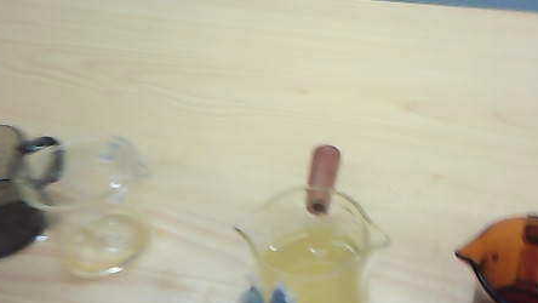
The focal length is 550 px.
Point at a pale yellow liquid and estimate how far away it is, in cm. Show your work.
Pixel: (310, 247)
Opposite edges: (293, 302), (358, 252)
Size in the image = sqrt((358 - 293)**2 + (302 - 252)**2) = 82 px
True size ~ 4.5 cm
Distance = focal length * true size / size in the image = 550 * 4.5 / 82 = 30.2 cm
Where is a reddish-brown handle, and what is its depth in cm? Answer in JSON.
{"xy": [325, 163], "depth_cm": 33.0}
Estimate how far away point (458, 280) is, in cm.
31.2
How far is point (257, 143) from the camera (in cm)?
41.8
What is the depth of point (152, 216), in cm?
36.0
